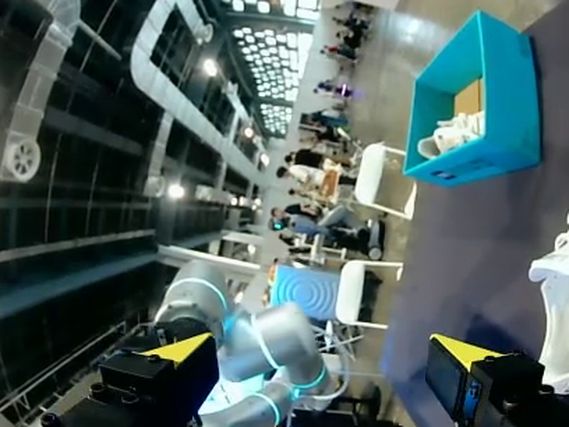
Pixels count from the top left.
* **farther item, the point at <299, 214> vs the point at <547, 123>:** the point at <299, 214>
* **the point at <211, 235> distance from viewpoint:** 7.57 m
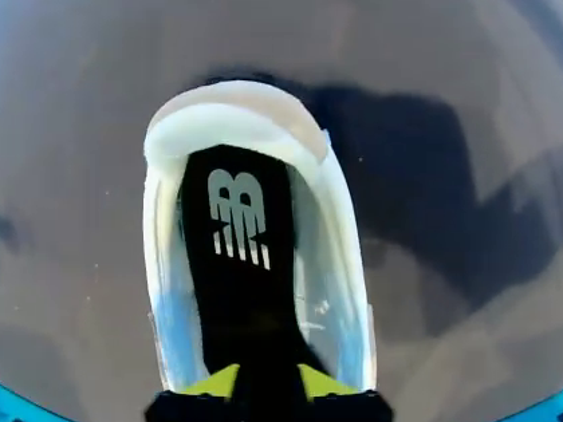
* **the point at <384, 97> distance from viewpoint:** 0.18 m
